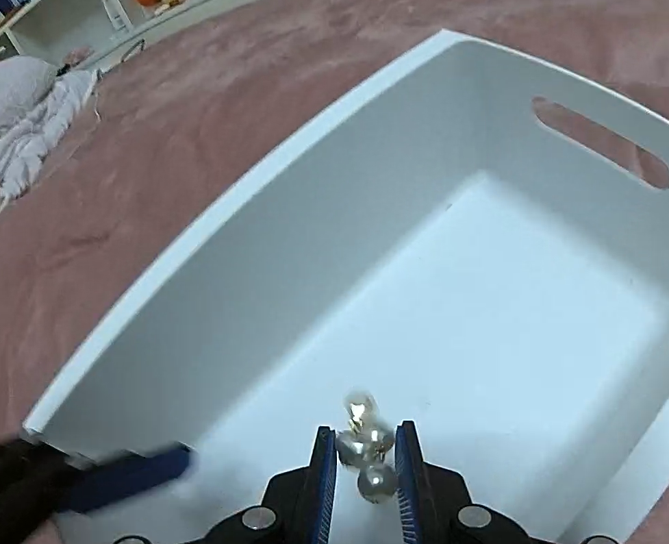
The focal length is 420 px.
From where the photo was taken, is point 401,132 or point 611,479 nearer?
point 611,479

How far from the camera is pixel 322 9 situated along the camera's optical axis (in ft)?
2.132

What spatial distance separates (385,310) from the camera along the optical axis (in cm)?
22.8

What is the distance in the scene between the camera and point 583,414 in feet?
0.539

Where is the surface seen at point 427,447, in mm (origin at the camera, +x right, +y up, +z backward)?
(44, -82, -183)

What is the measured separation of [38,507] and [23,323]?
316 millimetres

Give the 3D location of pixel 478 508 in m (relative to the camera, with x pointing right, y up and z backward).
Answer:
(0.029, -0.048, -0.072)

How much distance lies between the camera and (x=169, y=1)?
968 mm

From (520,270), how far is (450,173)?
0.070m

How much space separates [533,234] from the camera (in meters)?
0.222

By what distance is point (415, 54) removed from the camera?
18.2 centimetres

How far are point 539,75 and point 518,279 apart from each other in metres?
0.109

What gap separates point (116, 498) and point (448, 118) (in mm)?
233

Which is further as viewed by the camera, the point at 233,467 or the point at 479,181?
the point at 479,181

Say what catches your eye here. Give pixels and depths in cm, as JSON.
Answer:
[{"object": "bin", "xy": [338, 202], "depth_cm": 19.4}]

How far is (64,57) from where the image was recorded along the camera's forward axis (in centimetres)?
104.7

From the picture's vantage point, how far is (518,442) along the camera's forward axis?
169 millimetres
